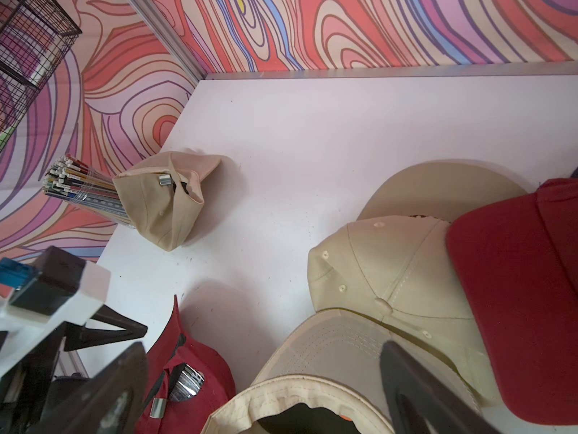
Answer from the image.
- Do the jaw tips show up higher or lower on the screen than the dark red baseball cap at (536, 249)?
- Lower.
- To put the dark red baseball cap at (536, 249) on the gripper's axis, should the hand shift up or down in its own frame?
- Down.
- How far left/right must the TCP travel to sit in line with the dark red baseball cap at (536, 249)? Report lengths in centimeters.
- Right by 21.7 cm.
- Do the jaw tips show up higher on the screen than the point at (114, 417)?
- Yes.
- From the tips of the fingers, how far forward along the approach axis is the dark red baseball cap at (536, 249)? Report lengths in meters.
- ~0.103 m.
